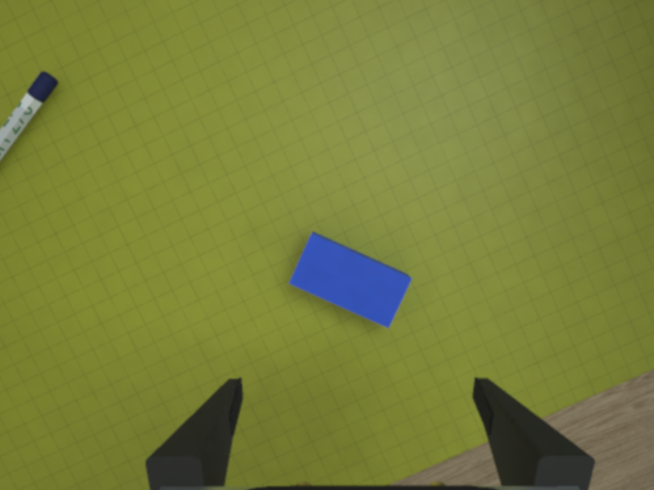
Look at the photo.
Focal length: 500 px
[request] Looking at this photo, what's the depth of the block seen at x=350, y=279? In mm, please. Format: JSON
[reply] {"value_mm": 263}
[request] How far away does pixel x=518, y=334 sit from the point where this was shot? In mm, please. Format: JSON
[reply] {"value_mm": 284}
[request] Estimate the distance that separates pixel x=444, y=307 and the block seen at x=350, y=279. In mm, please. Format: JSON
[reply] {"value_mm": 61}
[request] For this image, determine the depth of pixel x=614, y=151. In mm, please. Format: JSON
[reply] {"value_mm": 275}
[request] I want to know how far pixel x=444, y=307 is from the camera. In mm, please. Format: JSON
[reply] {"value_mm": 284}
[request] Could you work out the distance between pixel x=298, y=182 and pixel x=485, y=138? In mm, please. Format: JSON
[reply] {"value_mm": 107}
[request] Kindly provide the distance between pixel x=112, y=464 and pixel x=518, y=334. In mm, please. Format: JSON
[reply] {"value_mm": 249}
